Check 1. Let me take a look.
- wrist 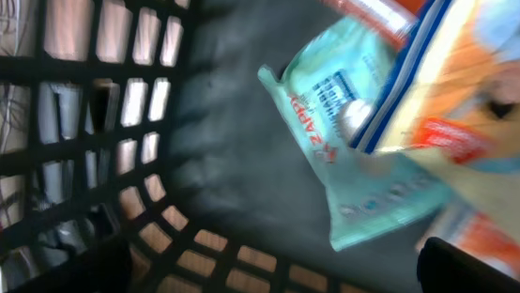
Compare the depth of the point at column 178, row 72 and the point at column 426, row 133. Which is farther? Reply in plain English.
The point at column 178, row 72, I'd say.
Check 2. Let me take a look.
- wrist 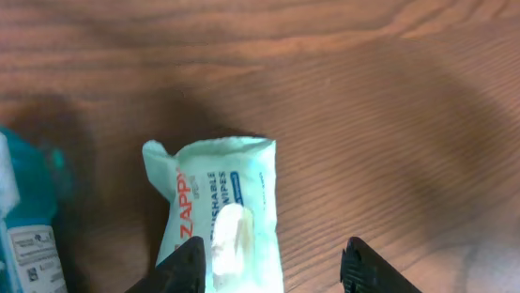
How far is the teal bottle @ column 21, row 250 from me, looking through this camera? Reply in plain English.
It's roughly 0.103 meters from the lens.
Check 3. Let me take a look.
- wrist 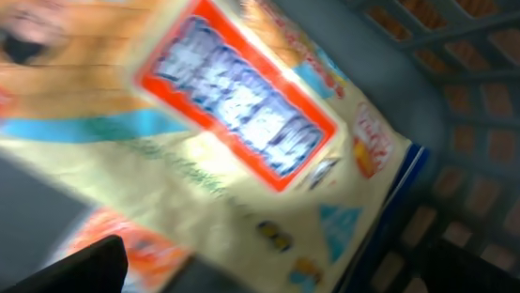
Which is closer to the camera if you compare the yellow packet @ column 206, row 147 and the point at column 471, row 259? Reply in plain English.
The point at column 471, row 259 is nearer.
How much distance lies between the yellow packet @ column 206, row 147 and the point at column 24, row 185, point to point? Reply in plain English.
About 0.099 meters apart.
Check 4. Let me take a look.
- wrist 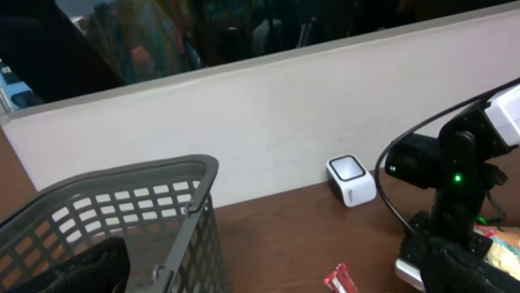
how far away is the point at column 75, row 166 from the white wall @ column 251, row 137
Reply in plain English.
Close to 0.457 meters.
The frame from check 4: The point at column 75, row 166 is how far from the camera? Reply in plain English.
Somewhere near 0.795 meters.
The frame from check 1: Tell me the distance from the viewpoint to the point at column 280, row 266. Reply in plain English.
It's 0.212 meters away.
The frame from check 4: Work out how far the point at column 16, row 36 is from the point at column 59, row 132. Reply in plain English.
Around 0.230 meters, point to point.
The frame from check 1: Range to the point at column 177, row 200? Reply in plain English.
Approximately 0.226 meters.
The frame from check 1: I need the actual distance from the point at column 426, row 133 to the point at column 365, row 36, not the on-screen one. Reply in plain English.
Straight line: 0.061 meters.
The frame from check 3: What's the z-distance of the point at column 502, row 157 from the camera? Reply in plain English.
The camera is 0.150 meters from the point at column 502, row 157.
